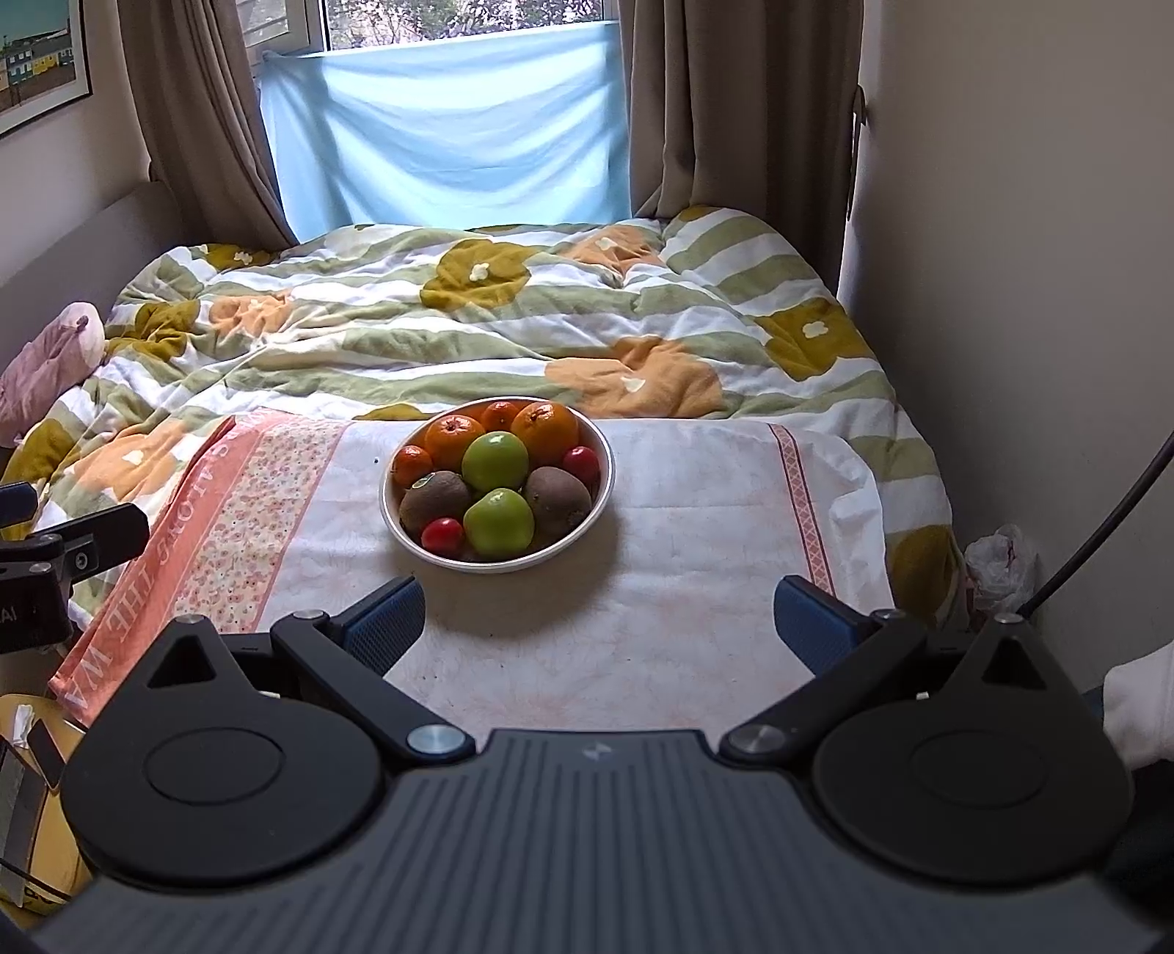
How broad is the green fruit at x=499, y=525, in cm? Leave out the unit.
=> 5.2
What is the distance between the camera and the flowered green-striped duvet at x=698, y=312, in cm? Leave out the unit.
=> 97.1
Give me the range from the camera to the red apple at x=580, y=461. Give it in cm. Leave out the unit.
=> 45.6
